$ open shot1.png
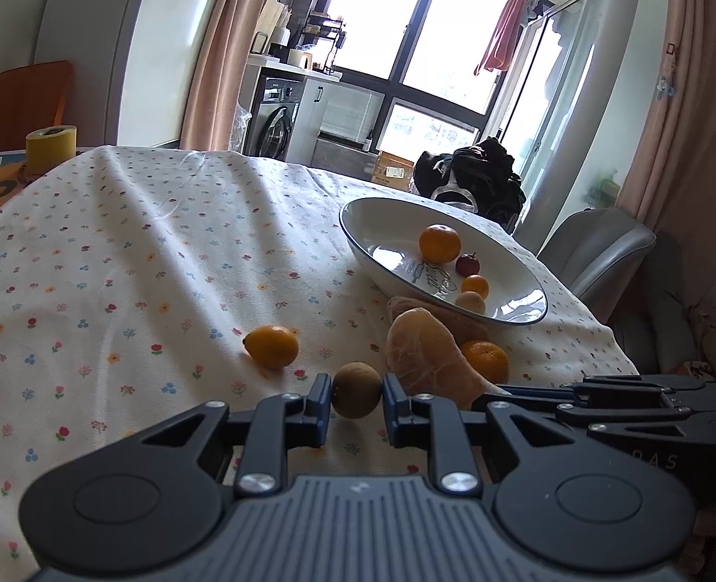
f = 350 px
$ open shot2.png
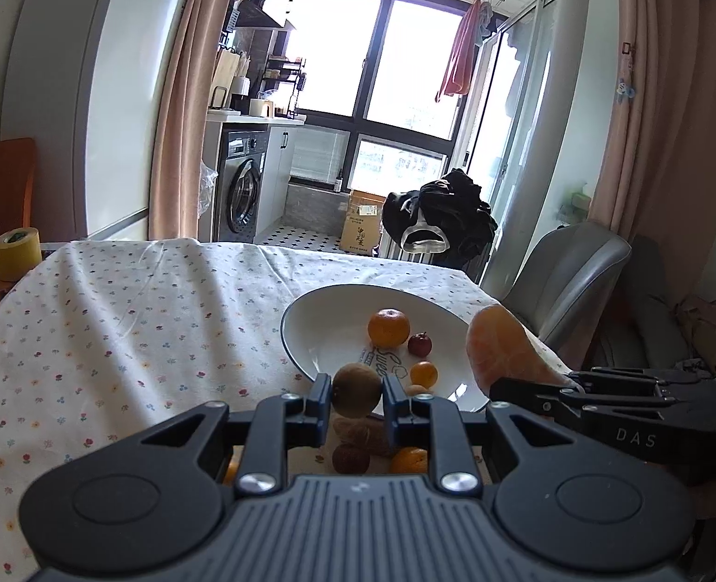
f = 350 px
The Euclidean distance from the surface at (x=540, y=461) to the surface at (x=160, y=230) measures 132.7 cm.
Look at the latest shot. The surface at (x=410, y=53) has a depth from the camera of 227.2 cm.
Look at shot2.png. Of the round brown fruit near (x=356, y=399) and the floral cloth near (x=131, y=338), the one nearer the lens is the round brown fruit.
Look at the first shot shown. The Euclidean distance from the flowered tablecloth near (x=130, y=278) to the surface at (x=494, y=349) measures 24.5 cm.
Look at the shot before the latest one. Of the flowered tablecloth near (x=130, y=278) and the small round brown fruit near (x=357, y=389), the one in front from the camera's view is the small round brown fruit.
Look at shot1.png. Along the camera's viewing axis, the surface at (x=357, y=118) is 267.8 cm out.
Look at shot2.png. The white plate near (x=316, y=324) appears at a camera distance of 34.1 cm.
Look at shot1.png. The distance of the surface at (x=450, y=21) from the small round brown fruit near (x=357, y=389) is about 298.4 cm.
